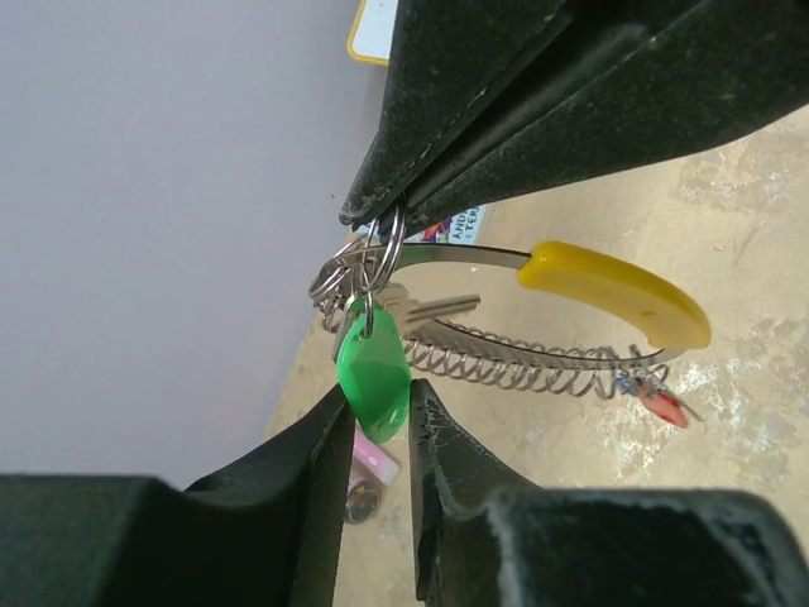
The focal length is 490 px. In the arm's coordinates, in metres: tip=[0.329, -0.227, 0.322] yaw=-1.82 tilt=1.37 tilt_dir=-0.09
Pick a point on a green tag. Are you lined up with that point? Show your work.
Green tag: pixel (374, 376)
Going straight down, the gripper lands at: (656, 489)
Gap right in the picture ~ 0.013 m (measured parallel to the ground, though from here the point appears left of the landing spot)
Gap up in the picture ~ -0.003 m
Picture right, in the arm's axes = (cos(yaw), sin(yaw)) = (cos(-1.82), sin(-1.82)) = (-0.247, -0.969)
Picture up, in the arm's axes = (-sin(yaw), cos(yaw)) = (0.969, -0.247)
Move = gap right * picture right + gap up * picture up = 0.013 * (-0.247, -0.969) + (-0.003) * (0.969, -0.247) = (-0.006, -0.012) m
New position = tip + move = (0.329, -0.227) + (-0.006, -0.012) = (0.323, -0.239) m
Distance to move = sqrt((-0.006)**2 + (-0.012)**2) = 0.013 m
Lined up (within 0.02 m)? 0.013 < 0.02, so yes
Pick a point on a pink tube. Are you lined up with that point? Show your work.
Pink tube: pixel (369, 454)
Going straight down, the gripper lands at: (656, 489)
Gap right in the picture ~ -0.268 m
Gap up in the picture ~ 0.057 m
Picture right, in the arm's axes = (cos(yaw), sin(yaw)) = (cos(-1.82), sin(-1.82)) = (-0.247, -0.969)
Picture up, in the arm's axes = (-sin(yaw), cos(yaw)) = (0.969, -0.247)
Move = gap right * picture right + gap up * picture up = -0.268 * (-0.247, -0.969) + 0.057 * (0.969, -0.247) = (0.121, 0.246) m
New position = tip + move = (0.329, -0.227) + (0.121, 0.246) = (0.450, 0.019) m
Distance to move = sqrt(0.121**2 + 0.246**2) = 0.274 m
Lined up (within 0.02 m)? 0.274 >= 0.02, so no
